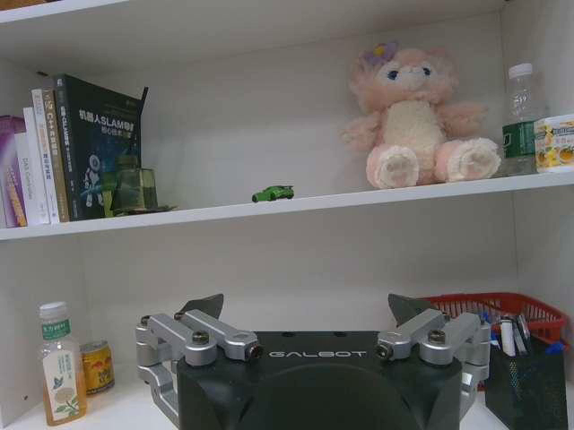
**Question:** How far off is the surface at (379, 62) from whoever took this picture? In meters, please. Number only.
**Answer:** 0.628

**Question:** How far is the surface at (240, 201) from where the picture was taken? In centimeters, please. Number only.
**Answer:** 77.1

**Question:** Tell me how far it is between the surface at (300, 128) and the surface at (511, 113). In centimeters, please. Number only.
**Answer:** 38.1

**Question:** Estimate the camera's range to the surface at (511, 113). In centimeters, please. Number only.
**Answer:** 57.1

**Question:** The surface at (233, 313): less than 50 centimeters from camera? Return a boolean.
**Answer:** False

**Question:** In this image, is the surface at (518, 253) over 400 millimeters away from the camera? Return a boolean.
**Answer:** True

